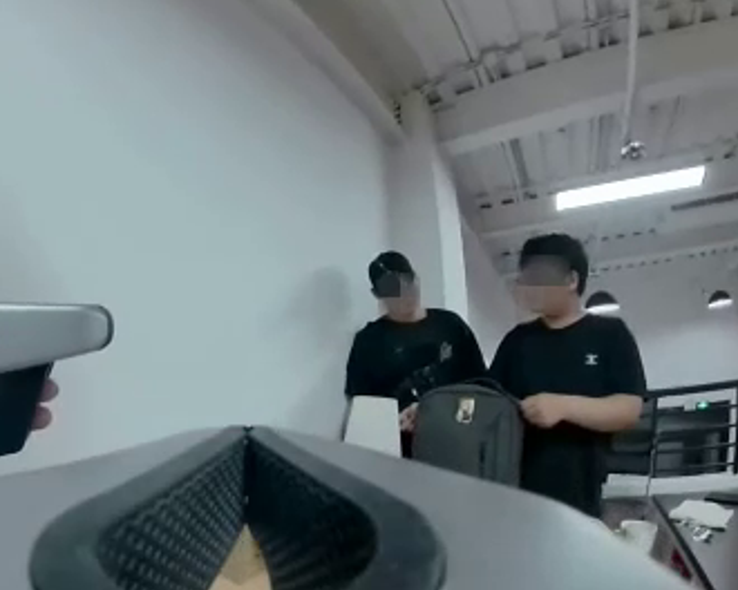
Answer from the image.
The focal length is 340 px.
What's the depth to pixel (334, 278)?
Pixel (334, 278) sits about 1384 mm away.
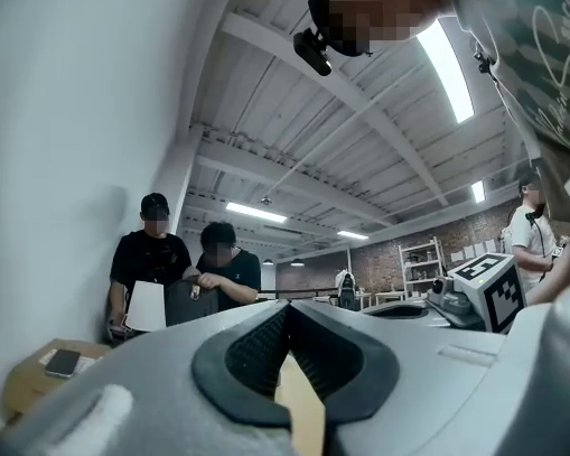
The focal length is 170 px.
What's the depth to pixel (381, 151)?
Pixel (381, 151) sits about 2360 mm away.
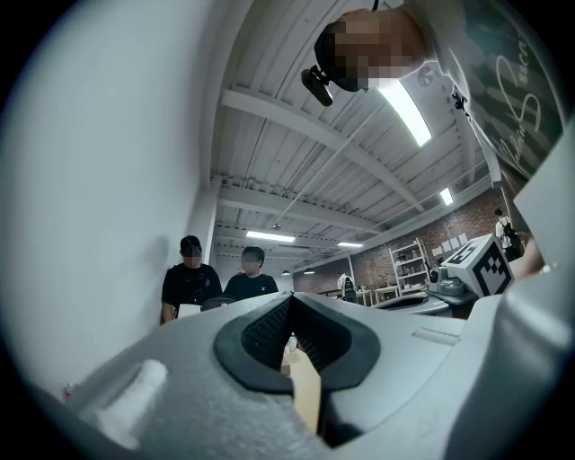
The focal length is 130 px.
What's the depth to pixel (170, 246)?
Pixel (170, 246) sits about 969 mm away.
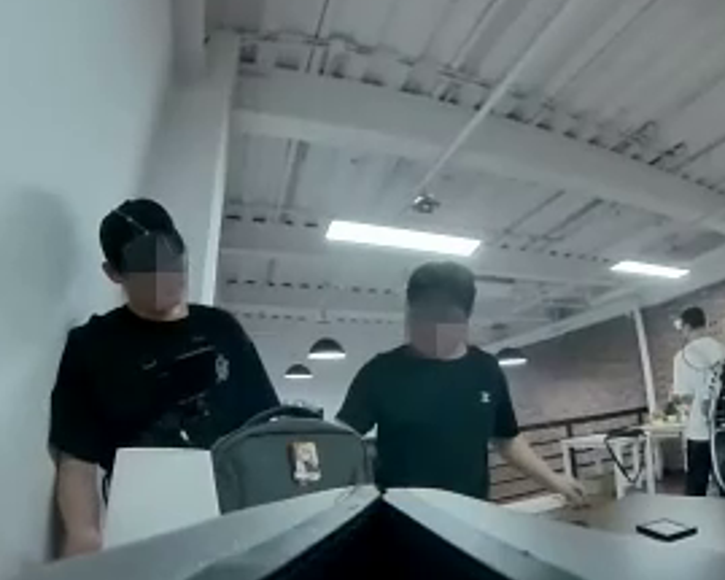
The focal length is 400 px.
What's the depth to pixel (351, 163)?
Pixel (351, 163) sits about 3167 mm away.
